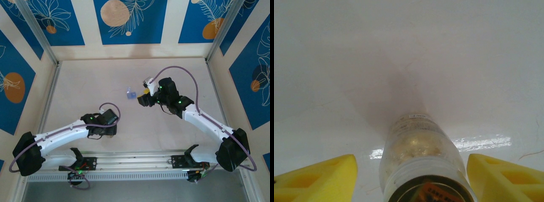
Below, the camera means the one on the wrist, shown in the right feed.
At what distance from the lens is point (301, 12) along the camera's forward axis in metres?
0.142

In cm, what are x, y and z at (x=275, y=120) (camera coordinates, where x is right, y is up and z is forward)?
(-12.3, -1.8, 15.1)

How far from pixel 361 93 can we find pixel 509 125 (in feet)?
0.474

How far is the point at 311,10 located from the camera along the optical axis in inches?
5.58

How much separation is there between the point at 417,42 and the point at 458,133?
93 mm

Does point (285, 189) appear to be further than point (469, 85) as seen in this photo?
No

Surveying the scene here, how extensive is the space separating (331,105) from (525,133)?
188 mm

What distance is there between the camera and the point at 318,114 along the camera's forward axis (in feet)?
0.499

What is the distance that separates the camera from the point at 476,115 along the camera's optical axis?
0.158 meters

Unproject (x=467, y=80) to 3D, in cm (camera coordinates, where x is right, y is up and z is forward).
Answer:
(5.4, 1.9, 15.4)

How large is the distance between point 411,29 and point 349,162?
118 mm

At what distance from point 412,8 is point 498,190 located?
5.74 inches

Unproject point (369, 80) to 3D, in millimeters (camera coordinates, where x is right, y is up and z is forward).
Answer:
(-36, 19, 150)

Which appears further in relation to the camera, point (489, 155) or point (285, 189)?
point (489, 155)

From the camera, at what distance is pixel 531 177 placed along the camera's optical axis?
0.063 metres

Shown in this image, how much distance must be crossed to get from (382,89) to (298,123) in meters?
0.084

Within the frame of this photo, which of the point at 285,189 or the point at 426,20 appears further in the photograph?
the point at 426,20

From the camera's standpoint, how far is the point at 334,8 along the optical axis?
0.142 meters

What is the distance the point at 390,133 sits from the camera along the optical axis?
0.132m

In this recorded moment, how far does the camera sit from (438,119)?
0.515 feet

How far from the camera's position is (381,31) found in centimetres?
14.6
